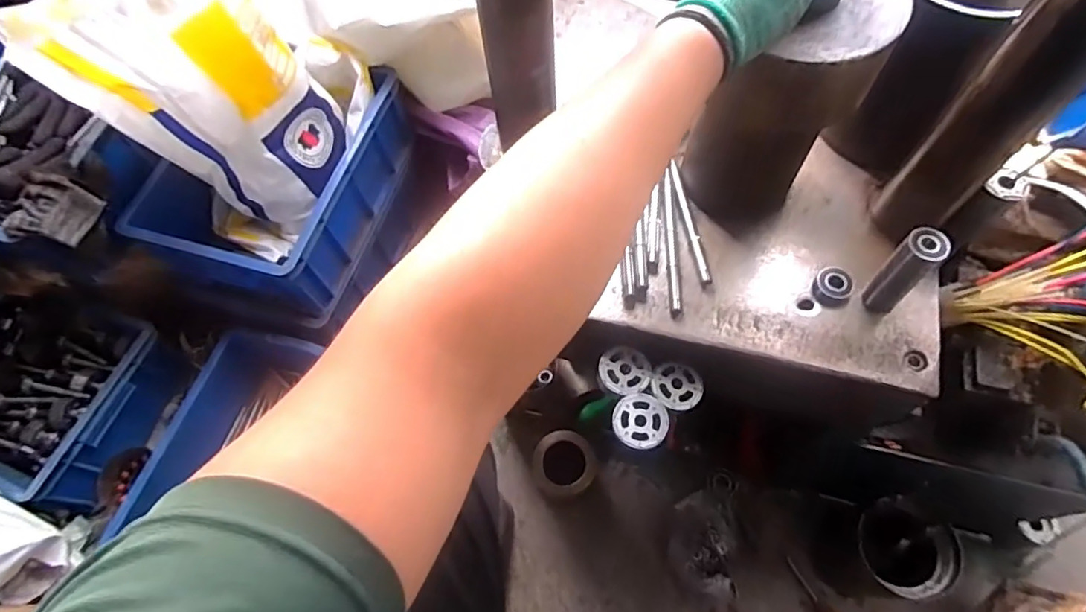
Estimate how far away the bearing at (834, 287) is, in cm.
55.1
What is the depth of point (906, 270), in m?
0.491
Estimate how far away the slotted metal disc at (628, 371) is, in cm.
56.8
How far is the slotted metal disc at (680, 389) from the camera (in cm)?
56.6
